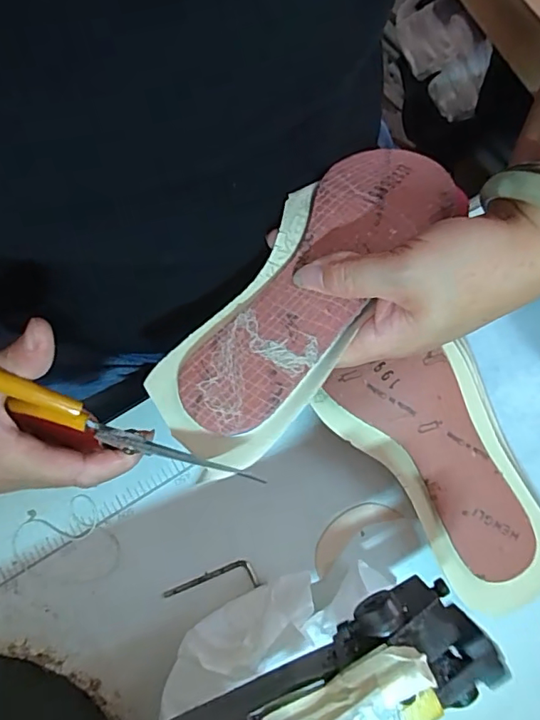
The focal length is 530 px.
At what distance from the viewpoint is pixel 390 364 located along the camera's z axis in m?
0.352

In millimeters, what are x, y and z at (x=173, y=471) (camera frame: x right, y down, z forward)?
(-74, 86, 405)

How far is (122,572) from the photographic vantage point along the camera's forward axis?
395 mm

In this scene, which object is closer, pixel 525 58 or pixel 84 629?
pixel 84 629

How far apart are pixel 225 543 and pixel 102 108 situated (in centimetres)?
32.7

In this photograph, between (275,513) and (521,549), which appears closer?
(521,549)

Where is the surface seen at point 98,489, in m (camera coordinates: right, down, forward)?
(-0.132, 0.100, 0.407)

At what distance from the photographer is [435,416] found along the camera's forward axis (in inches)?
13.76

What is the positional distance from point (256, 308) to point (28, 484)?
15.5 centimetres

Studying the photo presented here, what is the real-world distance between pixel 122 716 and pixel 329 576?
18.0cm

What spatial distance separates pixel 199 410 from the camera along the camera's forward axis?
10.76 inches

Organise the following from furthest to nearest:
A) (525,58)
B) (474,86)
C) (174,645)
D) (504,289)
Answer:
(474,86) → (525,58) → (174,645) → (504,289)

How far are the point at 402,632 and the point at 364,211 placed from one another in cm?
21.2

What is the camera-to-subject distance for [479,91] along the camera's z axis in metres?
0.847

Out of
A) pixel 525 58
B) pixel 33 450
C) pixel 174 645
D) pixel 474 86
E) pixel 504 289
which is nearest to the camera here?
pixel 504 289

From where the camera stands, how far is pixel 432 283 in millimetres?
245

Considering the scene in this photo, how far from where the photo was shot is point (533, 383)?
411 mm

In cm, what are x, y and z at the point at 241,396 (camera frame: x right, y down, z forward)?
(-1.5, 1.9, 27.4)

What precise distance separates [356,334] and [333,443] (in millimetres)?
158

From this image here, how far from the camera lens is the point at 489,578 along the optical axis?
356 millimetres

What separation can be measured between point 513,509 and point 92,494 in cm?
30.5

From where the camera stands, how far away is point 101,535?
1.315 ft

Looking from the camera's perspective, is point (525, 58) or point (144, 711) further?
point (525, 58)
